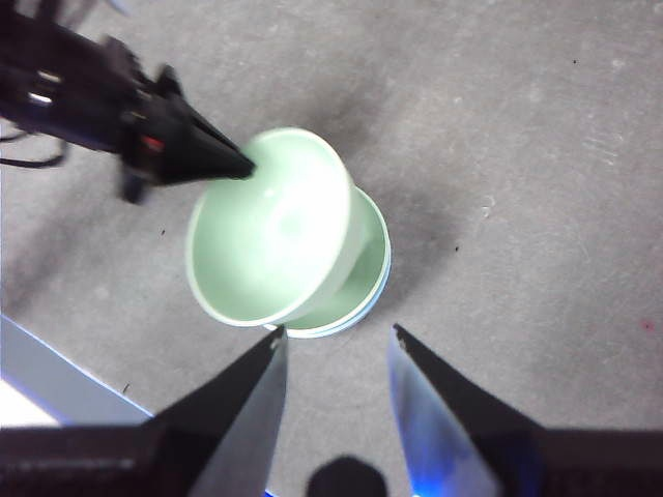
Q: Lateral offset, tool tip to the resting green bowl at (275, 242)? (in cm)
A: Estimate: 4.9 centimetres left.
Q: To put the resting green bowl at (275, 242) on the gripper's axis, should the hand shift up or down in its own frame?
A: You'd move down.
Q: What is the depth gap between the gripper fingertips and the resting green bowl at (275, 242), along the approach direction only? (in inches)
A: That'd be 8.6 inches.
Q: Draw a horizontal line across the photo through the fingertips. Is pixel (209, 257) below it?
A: No.
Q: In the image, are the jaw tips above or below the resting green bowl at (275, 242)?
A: The jaw tips appear below the resting green bowl at (275, 242) in the image.
